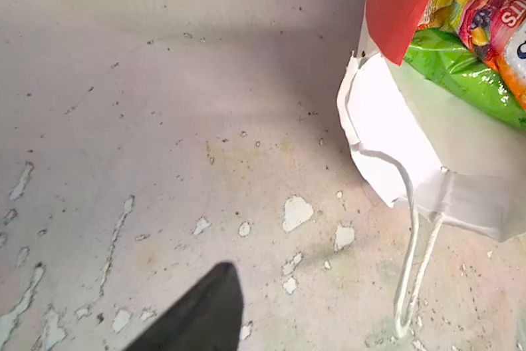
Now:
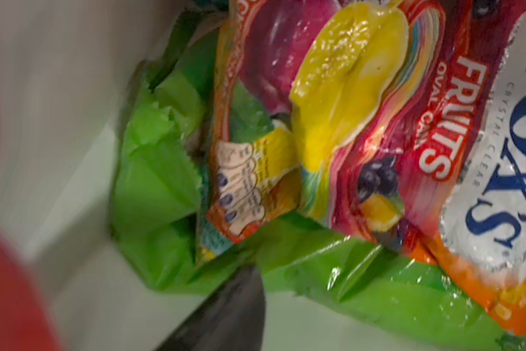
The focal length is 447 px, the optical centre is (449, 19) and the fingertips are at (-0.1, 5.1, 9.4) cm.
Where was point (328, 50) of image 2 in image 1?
out of view
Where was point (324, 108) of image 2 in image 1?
out of view
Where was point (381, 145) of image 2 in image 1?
[486, 3]
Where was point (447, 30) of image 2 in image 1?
out of view
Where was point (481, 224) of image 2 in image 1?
[523, 53]
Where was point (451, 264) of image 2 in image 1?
[505, 71]
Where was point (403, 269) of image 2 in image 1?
[482, 71]
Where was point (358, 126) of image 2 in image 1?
out of view
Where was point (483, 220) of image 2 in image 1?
[525, 52]
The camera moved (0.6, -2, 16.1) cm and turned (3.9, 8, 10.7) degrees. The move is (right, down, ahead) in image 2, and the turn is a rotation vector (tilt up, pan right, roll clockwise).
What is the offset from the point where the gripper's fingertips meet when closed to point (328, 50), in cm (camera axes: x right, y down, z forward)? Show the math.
Same point in image 1: out of view, so can't triangulate
Estimated depth ≈ 13.3 cm
Right of the camera = (x - centre x) × depth / focal length = (328 - 449) × 13.3 / 447 = -3.6 cm
Down from the camera = (y - centre y) × depth / focal length = (50 - 19) × 13.3 / 447 = 0.9 cm
From the fingertips = (right, down, depth) - fingertips = (-3.6, 0.9, 13.3) - (-0.1, 5.1, 9.4) = (-3.5, -4.2, 3.9) cm
Between the fingers? no
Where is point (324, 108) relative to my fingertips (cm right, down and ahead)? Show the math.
Same point in image 1: out of view, so can't triangulate
Estimated depth ≈ 13.3 cm
Right of the camera ≈ -3.7 cm
Down from the camera ≈ 2.4 cm
From the fingertips = (right, down, depth) - fingertips = (-3.7, 2.4, 13.3) - (-0.1, 5.1, 9.4) = (-3.6, -2.7, 3.9) cm
Between the fingers? no
